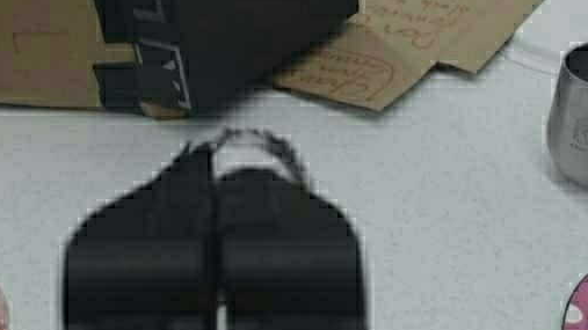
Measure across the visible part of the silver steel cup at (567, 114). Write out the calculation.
Physical size ~ 10.1 cm
Edge pixels: (567, 53), (567, 177)
Size in the image = 177 - 53 = 124 px
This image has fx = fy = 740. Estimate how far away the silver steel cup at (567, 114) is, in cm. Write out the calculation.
Depth = focal length * physical size / size in the image = 740 * 10.1 / 124 = 60.3 cm
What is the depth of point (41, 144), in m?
0.753
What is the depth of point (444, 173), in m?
0.645
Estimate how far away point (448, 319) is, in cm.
52.1
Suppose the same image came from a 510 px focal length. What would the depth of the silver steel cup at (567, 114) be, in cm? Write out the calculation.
Depth = focal length * physical size / size in the image = 510 * 10.1 / 124 = 41.5 cm
